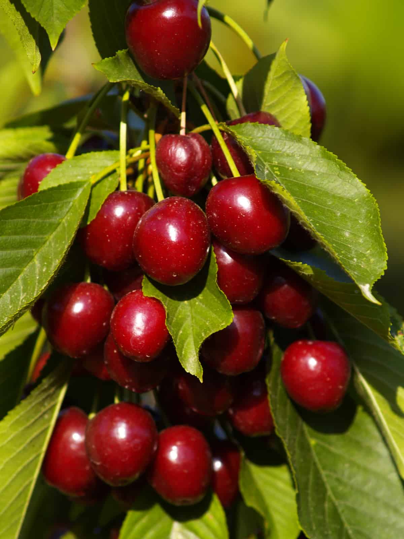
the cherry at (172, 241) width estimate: 2.1 centimeters
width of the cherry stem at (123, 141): 0.2 centimeters
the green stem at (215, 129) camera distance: 25.5 centimeters
